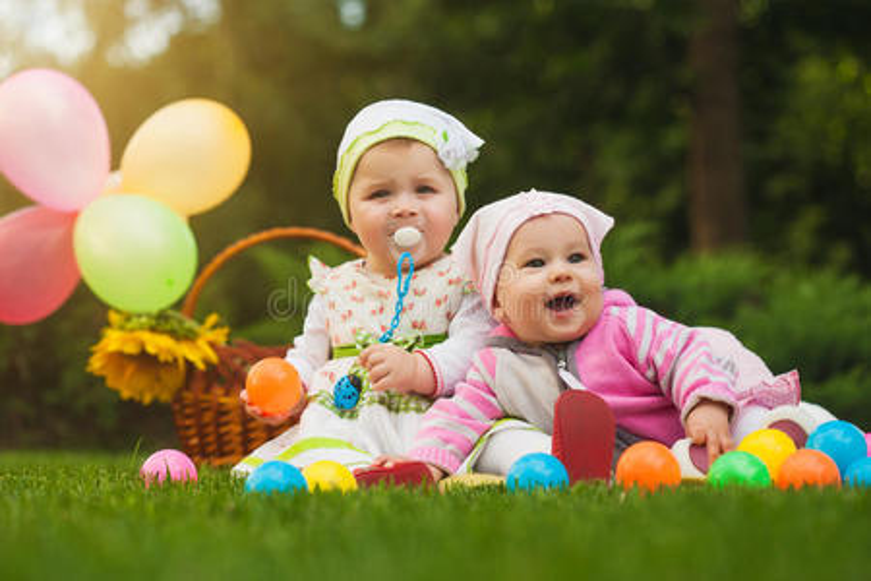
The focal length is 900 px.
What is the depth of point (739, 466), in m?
2.018
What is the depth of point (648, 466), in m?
2.062
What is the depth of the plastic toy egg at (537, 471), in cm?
206.6
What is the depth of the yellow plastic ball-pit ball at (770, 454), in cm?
220.9
